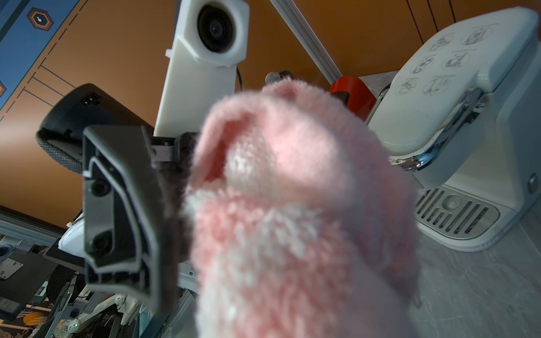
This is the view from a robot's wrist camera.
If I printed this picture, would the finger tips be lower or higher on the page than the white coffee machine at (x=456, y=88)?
lower
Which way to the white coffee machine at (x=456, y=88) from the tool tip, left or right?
right
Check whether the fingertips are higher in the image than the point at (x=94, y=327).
yes
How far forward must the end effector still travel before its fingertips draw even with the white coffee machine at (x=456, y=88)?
135 mm
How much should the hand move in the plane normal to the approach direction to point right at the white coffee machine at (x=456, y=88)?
right by 186 mm; up by 68 mm
